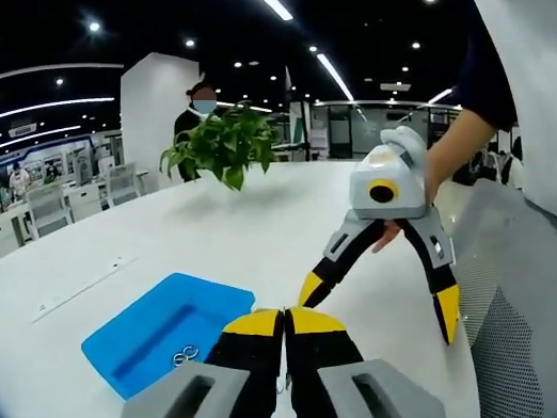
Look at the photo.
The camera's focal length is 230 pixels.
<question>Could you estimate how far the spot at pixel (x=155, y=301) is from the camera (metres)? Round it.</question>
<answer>0.22 m</answer>
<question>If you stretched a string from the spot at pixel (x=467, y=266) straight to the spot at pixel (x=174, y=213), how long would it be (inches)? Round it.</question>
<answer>31 in</answer>
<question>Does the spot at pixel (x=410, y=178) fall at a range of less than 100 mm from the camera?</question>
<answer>No</answer>
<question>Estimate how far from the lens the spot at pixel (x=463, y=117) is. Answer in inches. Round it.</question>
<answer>8 in</answer>
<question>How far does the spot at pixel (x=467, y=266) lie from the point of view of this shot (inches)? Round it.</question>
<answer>10 in</answer>
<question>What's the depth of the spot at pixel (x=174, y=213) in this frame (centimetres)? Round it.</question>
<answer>69 cm</answer>
